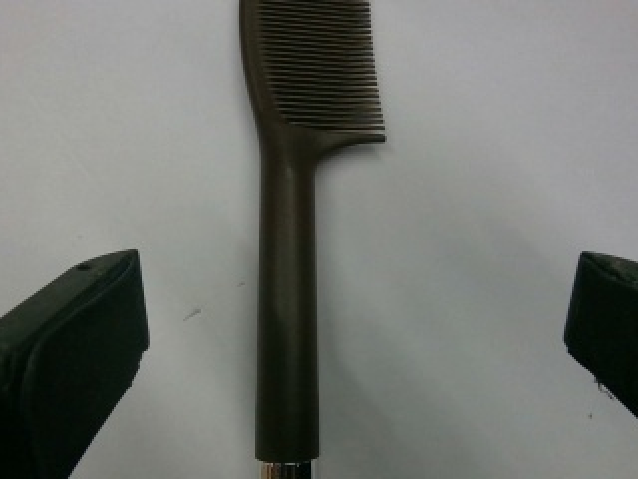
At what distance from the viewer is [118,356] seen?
78 millimetres

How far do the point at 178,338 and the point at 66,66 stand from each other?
112mm

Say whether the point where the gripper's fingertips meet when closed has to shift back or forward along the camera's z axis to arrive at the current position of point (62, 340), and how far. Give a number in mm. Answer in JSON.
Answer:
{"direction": "back", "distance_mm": 50}

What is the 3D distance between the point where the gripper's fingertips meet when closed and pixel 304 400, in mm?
41

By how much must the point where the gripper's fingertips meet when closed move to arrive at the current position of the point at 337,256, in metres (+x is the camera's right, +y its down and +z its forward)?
(-0.002, -0.002, 0.043)

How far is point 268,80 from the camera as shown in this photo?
157 millimetres

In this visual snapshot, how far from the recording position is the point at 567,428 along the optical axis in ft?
0.48

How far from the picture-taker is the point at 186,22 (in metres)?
0.17

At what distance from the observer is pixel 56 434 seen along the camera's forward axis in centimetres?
6.1

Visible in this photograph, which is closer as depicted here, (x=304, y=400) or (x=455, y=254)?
(x=304, y=400)

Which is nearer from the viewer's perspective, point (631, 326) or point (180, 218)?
point (631, 326)

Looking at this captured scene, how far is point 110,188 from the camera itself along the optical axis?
0.508 feet

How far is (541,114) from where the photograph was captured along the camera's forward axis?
0.17 metres

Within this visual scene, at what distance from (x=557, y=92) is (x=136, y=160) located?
0.548ft

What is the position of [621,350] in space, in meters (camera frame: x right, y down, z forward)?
(0.055, 0.020, 0.078)

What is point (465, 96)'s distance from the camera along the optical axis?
0.17 m

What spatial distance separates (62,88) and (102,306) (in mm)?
127

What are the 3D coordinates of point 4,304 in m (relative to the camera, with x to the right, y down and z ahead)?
(-0.106, 0.022, 0.144)

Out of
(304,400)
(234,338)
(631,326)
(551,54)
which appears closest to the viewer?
(631,326)

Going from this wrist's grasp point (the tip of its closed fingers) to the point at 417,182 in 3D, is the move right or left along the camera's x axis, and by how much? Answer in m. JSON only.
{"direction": "right", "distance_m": 0.028}

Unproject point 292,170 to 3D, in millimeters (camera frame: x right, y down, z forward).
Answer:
(-9, -23, 145)

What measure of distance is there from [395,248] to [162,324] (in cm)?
8.5

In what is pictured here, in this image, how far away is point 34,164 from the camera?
15.5 cm

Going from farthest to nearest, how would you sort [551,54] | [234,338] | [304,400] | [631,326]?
[551,54] > [234,338] > [304,400] > [631,326]

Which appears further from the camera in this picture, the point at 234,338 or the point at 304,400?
the point at 234,338

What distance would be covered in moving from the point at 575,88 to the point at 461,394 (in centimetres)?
13.0
